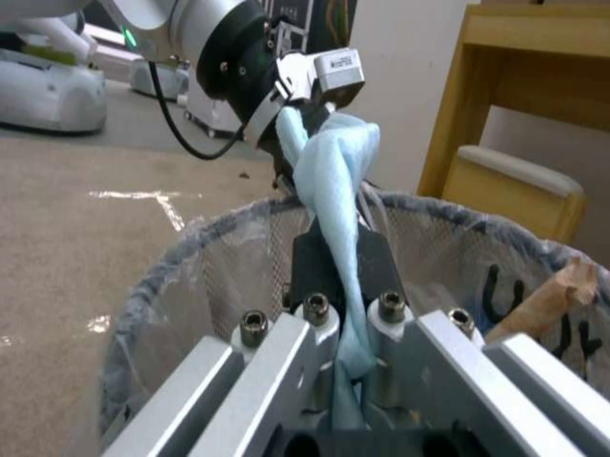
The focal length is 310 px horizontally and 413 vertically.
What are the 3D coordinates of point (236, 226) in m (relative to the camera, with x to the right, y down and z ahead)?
(-0.039, 0.000, 0.173)

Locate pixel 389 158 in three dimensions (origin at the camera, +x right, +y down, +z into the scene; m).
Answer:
(0.548, -0.338, 2.018)

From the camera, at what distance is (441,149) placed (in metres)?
1.29

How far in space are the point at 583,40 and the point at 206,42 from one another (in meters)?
1.21

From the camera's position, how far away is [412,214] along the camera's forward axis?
7.88 inches

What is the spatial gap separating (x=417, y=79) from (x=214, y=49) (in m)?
1.90

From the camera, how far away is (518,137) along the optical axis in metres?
1.41

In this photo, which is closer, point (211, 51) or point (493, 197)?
point (211, 51)

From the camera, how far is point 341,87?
0.22 meters

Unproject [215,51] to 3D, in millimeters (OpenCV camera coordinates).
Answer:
(-53, -78, 183)

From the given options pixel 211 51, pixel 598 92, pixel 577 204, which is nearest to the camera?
pixel 211 51

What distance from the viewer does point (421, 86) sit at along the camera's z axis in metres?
1.81

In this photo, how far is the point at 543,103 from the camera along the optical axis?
129.3cm

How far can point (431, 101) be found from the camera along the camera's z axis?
5.817 ft

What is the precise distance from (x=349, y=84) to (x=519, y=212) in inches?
35.31

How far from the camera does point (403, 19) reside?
6.178 ft

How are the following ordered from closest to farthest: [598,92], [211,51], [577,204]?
[211,51] < [577,204] < [598,92]

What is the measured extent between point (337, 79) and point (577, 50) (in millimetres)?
1111

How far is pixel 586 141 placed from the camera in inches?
48.13

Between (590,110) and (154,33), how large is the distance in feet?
5.19

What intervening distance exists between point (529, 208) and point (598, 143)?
0.63 meters

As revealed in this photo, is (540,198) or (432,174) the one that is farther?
(432,174)

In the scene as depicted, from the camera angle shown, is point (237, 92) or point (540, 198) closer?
point (237, 92)
